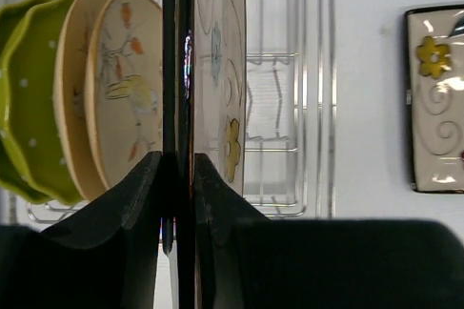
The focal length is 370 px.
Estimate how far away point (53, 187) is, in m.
0.315
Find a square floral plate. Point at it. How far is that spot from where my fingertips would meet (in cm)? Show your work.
Where the fingertips would meet: pixel (178, 159), depth ≈ 14.9 cm
Square floral plate: pixel (453, 39), depth ≈ 42.0 cm
Ahead = object depth - fingertip depth = 42.0 - 14.9 = 27.1 cm
Right of the fingertips ≈ 30.4 cm
Down from the fingertips ≈ -10.5 cm
Straight-line distance = sqrt(ahead^2 + right^2 + down^2) = sqrt(27.1^2 + 30.4^2 + (-10.5)^2) = 42.1 cm
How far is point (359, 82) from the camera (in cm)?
44.1
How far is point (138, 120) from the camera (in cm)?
28.9
